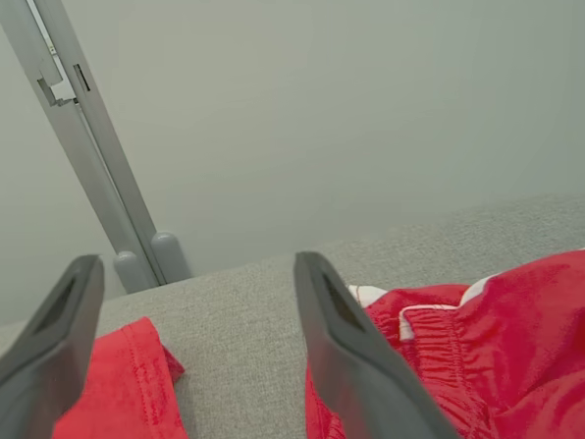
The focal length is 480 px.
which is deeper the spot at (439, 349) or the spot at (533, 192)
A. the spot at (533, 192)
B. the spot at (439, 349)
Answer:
A
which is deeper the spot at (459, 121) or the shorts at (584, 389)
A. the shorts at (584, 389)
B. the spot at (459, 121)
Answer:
B
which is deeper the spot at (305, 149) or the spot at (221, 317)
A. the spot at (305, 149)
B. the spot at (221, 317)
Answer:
A
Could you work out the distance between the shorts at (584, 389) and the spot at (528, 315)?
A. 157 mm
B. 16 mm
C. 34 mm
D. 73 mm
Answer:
C
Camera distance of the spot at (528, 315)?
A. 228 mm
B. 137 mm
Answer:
A
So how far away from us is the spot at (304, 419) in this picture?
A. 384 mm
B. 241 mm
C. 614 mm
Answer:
B
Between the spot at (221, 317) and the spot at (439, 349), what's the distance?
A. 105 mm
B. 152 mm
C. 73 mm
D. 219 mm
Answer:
B
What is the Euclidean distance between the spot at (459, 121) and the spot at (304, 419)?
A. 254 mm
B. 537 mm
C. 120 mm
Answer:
B
